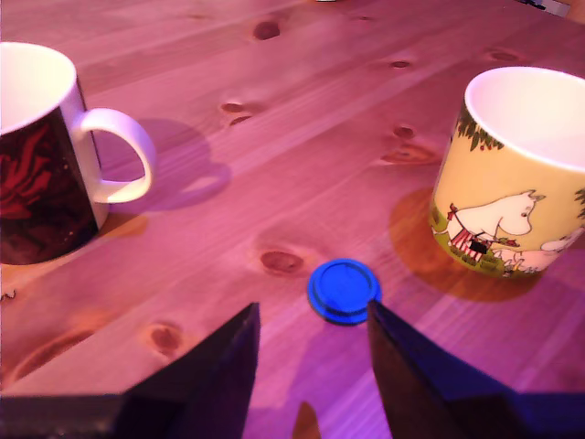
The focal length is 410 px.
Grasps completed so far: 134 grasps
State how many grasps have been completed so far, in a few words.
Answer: 134 grasps
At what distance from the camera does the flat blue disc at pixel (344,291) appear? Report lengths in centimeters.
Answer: 20.0 centimeters.
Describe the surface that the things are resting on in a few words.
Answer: A wooden surface with visible knots
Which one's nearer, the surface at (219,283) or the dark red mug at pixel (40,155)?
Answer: The dark red mug at pixel (40,155).
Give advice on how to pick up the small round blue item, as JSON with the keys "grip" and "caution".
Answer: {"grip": "close the fingers on opposite sides of its rim", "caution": "it is low and flat, so come down close to the surface without pressing into it"}
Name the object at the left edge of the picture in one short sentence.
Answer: It is a dark mug with a red pattern and a white handle.
